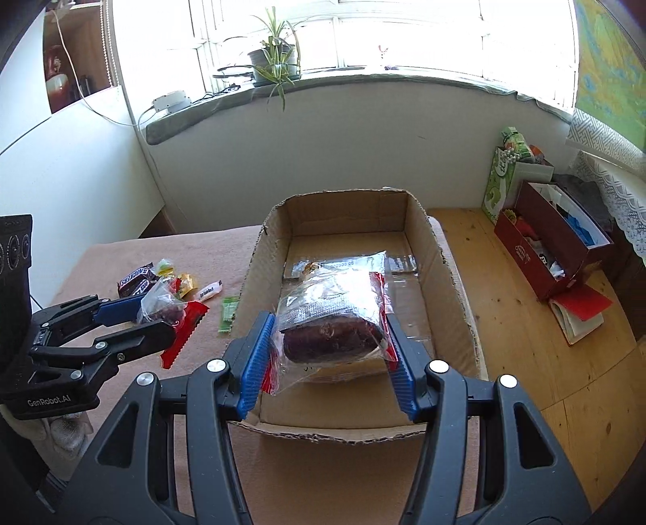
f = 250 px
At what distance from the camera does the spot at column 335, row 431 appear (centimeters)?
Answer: Around 15.5 cm.
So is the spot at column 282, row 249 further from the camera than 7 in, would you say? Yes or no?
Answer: Yes.
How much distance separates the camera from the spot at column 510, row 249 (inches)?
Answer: Around 23.0 in.
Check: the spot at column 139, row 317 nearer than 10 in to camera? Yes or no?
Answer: Yes.
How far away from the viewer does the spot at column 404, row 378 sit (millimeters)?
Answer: Around 75 mm.
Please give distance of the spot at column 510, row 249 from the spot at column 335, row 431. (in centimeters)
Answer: Around 70.6 cm.
